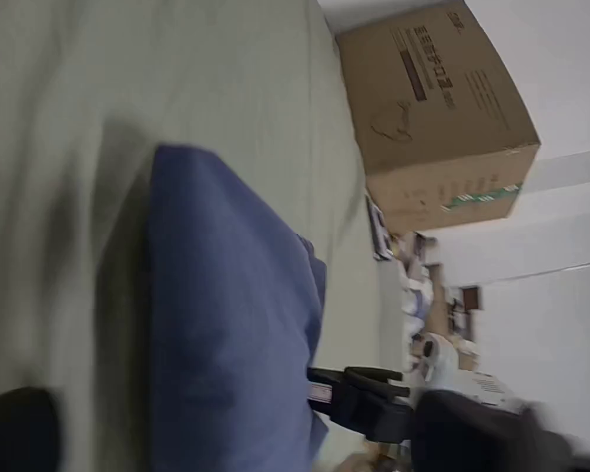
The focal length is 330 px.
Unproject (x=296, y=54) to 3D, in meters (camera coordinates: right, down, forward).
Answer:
(0.011, -0.283, 0.475)

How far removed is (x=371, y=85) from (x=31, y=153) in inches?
39.38

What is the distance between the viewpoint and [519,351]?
8.513 feet

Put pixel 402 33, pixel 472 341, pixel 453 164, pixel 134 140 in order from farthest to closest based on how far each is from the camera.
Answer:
pixel 472 341, pixel 402 33, pixel 453 164, pixel 134 140

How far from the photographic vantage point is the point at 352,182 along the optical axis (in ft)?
2.218

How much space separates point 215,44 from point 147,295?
8.35 inches

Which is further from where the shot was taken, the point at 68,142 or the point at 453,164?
the point at 453,164

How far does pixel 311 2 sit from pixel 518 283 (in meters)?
3.041

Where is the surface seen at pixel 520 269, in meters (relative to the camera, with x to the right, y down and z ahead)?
(2.144, 0.307, 2.729)

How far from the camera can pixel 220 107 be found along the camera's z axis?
234 mm

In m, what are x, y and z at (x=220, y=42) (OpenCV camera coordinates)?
(-0.059, -0.168, 0.251)

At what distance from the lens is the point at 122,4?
147 mm

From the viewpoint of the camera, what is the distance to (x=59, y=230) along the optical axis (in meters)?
0.104

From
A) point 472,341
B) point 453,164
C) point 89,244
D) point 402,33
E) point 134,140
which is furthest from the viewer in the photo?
point 472,341

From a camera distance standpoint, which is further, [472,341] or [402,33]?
[472,341]

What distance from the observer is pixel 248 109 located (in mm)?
278

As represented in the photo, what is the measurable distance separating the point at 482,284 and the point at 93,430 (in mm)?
3320

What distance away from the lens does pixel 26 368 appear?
0.272 feet

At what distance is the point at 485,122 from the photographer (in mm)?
768

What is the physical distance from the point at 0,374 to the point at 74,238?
0.196 ft

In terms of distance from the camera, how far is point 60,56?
0.109 meters

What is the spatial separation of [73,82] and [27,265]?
0.278 feet

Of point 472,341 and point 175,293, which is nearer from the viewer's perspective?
point 175,293
